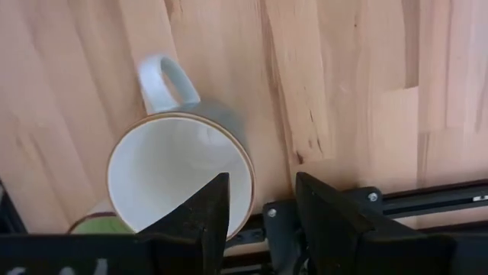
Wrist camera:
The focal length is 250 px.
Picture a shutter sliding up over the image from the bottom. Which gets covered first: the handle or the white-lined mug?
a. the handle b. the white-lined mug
b. the white-lined mug

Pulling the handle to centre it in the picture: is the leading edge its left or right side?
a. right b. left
a. right

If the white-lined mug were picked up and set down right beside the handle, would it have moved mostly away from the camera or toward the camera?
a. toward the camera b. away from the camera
a. toward the camera

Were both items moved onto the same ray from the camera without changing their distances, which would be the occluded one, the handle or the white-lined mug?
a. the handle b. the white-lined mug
b. the white-lined mug

